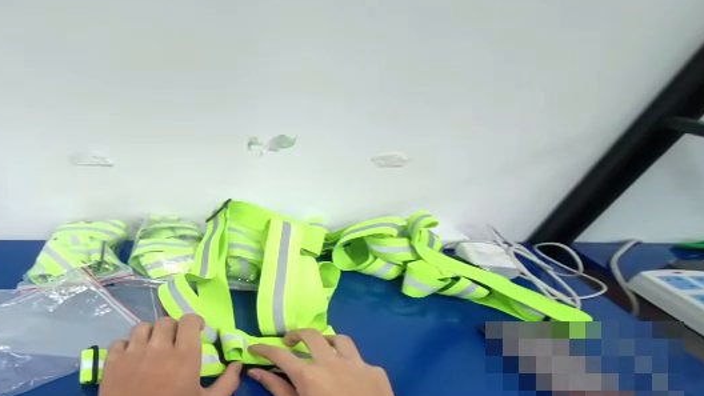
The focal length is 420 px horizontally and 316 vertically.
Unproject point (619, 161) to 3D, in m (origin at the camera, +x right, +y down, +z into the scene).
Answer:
(0.307, -0.041, 0.706)

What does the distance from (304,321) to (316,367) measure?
9.8 cm

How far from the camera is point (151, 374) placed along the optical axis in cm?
24.7

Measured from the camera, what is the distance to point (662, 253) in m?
0.866

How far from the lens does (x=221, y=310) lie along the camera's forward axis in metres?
0.407

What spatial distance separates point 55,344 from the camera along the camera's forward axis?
0.299 m

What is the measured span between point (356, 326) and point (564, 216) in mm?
365

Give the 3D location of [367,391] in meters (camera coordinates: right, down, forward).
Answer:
(0.020, 0.184, 0.300)

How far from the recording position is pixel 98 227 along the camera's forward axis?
455mm

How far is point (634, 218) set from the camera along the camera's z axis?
85.3 centimetres

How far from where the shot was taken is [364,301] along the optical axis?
57.7 cm

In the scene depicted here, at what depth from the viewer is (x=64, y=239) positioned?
0.413 m

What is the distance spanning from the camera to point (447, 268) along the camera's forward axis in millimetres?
555

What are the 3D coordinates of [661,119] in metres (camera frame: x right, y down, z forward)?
(0.327, -0.097, 0.690)
